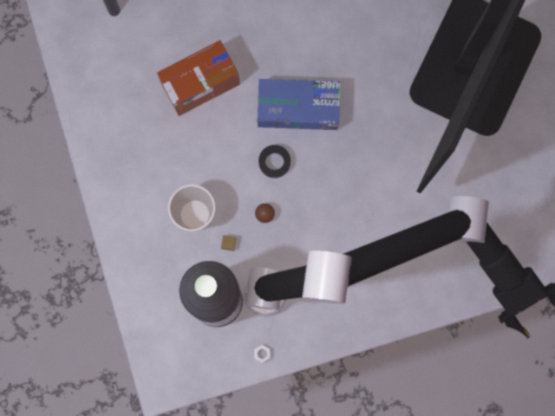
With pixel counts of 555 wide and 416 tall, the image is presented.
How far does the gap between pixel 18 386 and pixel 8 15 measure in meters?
0.921

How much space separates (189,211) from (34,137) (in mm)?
965

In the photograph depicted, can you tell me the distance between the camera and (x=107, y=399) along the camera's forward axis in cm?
261.3

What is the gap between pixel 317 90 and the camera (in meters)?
1.860

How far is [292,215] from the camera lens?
187.8 cm

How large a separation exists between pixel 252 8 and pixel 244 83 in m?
0.137

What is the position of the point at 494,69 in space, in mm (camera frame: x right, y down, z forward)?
(376, -240, 1907)

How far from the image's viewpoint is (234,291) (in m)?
1.615

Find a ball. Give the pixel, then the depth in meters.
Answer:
(264, 212), 1.844 meters

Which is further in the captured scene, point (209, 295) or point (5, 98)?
point (5, 98)

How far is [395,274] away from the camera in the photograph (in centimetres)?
186.3

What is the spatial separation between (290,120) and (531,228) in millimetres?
448

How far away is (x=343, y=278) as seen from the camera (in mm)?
1375

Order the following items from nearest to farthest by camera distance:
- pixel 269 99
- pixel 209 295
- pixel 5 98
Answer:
1. pixel 209 295
2. pixel 269 99
3. pixel 5 98

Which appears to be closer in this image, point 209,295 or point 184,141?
point 209,295

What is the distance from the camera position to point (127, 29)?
75.87 inches

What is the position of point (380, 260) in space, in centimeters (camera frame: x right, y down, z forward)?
(13.3, 6.8, 142.7)

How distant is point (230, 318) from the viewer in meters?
1.744

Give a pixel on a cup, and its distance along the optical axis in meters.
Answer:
[191,207], 1.875 meters
